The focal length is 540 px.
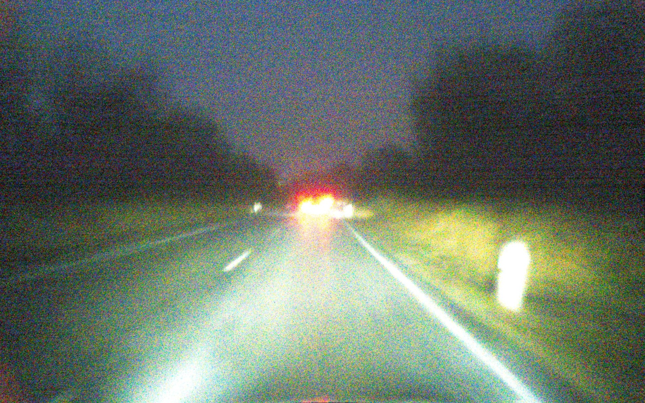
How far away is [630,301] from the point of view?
9.11 meters

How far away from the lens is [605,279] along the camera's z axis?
10.3m

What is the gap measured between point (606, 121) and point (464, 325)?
784cm

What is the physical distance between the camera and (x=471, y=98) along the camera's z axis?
2399 cm

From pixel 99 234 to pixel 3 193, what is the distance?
4.19 metres

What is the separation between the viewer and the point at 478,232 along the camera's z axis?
18793 millimetres

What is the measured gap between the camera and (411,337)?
602 centimetres

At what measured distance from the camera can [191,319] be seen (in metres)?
6.83

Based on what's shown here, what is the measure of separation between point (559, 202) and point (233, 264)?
33.2ft

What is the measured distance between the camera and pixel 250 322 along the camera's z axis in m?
6.72

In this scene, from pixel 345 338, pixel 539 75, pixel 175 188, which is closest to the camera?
pixel 345 338

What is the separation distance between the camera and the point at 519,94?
1859 centimetres

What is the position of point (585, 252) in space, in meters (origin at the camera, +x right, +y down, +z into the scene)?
(5.76, 1.16, 12.14)

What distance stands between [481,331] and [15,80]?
75.9 ft

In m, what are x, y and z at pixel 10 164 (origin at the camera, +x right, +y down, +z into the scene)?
(-13.74, -1.41, 23.46)

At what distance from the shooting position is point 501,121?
2086 centimetres

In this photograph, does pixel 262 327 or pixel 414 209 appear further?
pixel 414 209

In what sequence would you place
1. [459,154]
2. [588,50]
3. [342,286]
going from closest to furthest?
[342,286] < [588,50] < [459,154]

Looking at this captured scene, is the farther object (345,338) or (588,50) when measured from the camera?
(588,50)

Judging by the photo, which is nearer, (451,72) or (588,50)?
(588,50)

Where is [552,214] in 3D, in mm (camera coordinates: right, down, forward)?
(6663, 463, 16073)

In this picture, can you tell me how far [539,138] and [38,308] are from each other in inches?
612

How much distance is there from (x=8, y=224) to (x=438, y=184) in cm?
2115
